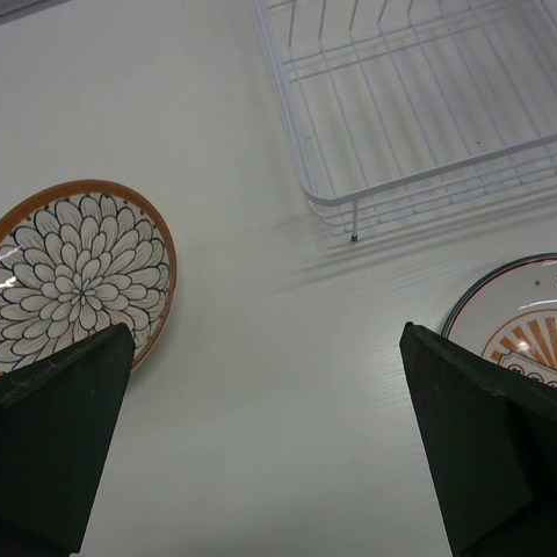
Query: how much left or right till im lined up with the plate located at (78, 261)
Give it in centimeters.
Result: Left: 18.6 cm.
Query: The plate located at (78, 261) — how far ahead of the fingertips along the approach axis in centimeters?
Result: 20.6 cm.
